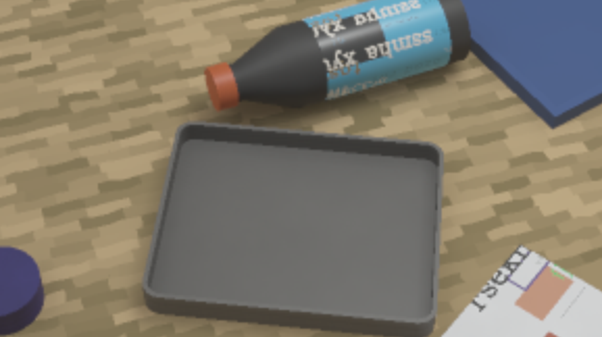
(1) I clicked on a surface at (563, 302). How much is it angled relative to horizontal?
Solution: 0 deg
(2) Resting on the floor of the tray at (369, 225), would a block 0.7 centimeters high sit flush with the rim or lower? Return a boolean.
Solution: true
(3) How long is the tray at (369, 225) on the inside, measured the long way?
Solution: 16.7 centimeters
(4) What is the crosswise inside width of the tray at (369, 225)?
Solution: 13.3 centimeters
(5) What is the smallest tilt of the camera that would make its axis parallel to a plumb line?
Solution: 40 deg
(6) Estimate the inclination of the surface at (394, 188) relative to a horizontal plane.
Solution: 0 deg
